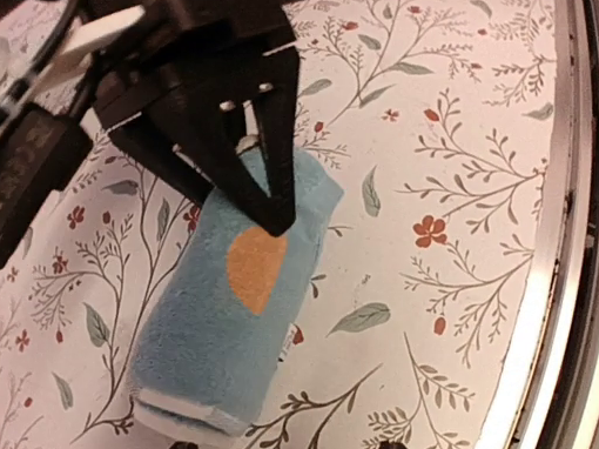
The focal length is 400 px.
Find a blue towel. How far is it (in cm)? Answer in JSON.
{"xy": [210, 341], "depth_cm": 13.8}
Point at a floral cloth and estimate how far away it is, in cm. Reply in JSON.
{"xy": [426, 99], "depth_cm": 22.9}
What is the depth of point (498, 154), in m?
0.205
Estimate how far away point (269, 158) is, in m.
0.168
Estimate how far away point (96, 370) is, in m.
0.206
